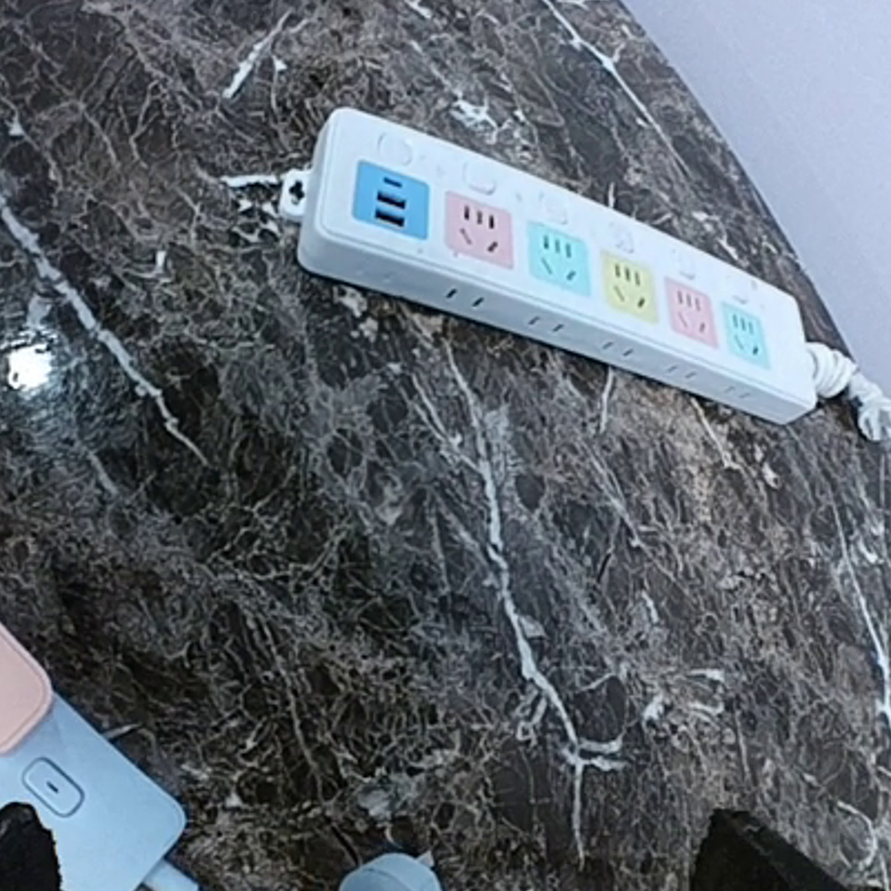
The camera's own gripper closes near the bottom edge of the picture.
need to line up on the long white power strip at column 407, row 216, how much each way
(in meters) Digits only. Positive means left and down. -0.012, -0.053
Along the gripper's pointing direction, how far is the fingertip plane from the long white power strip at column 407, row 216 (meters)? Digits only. 0.262
